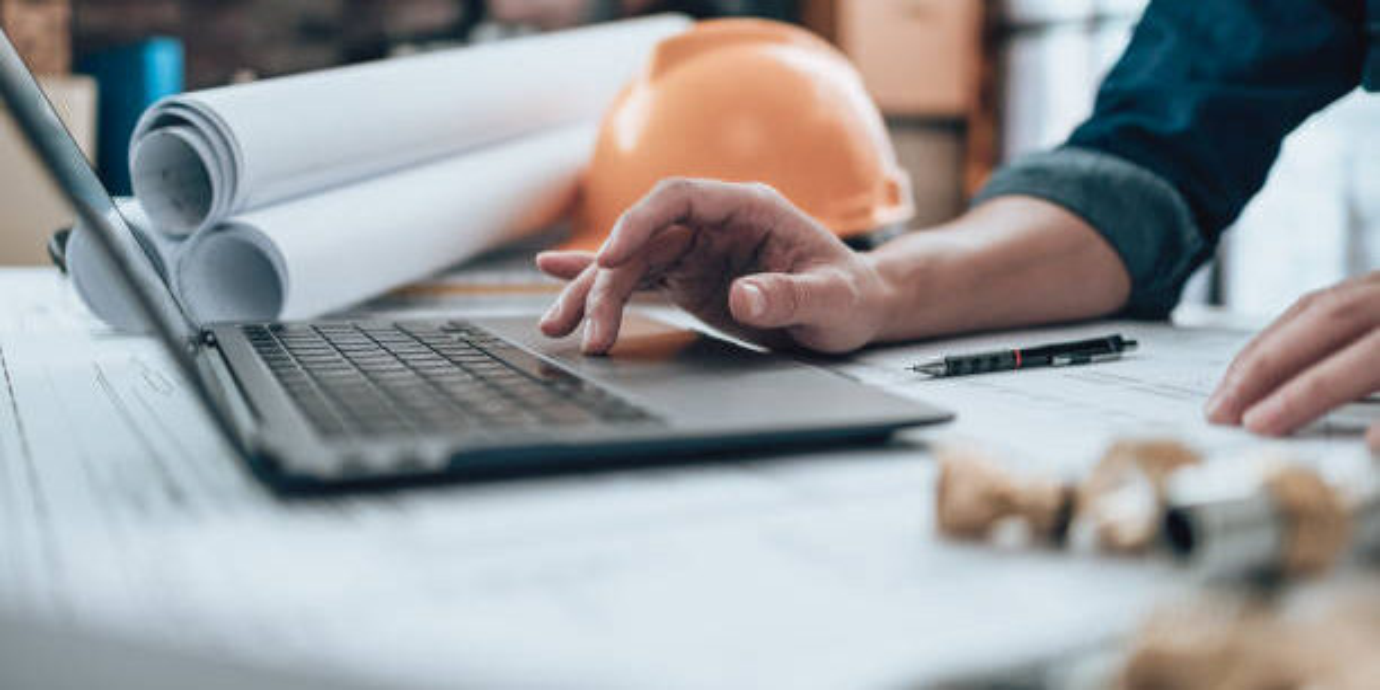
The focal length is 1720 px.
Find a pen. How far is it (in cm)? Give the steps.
Pixel: (1029, 357)
Endpoints: (914, 370), (1135, 346)
Size in pixels = sqrt((1135 - 914)**2 + (370 - 346)**2) = 222 px
Real size ~ 13.5 cm
Distance from the camera = focal length * real size / size in pixels = 1720 * 13.5 / 222 = 104.6 cm
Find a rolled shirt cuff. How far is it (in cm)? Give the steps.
Pixel: (1117, 217)
Endpoints: (1024, 156), (1193, 269)
Size in pixels = sqrt((1193 - 1024)**2 + (269 - 156)**2) = 203 px
Real size ~ 14.7 cm
Distance from the camera = focal length * real size / size in pixels = 1720 * 14.7 / 203 = 124.6 cm
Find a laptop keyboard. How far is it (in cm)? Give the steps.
Pixel: (429, 382)
Endpoints: (262, 359), (650, 418)
Size in pixels = sqrt((650 - 262)**2 + (418 - 359)**2) = 392 px
Real size ~ 20.5 cm
Distance from the camera = focal length * real size / size in pixels = 1720 * 20.5 / 392 = 89.9 cm
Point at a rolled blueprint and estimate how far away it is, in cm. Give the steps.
Pixel: (370, 120)
Endpoints: (131, 174), (686, 25)
Size in pixels = sqrt((686 - 131)**2 + (174 - 25)**2) = 575 px
Real size ~ 44.0 cm
Distance from the camera = focal length * real size / size in pixels = 1720 * 44.0 / 575 = 131.6 cm
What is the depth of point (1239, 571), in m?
0.712
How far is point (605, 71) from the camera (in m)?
1.692
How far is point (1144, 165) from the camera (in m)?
1.251
